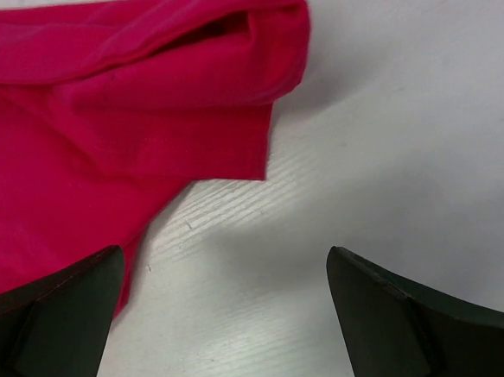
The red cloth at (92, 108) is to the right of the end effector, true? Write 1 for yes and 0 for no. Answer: 0
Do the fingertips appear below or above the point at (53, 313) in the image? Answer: Above
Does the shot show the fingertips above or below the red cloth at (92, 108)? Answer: Below
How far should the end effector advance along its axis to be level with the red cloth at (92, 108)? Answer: About 6.6 centimeters
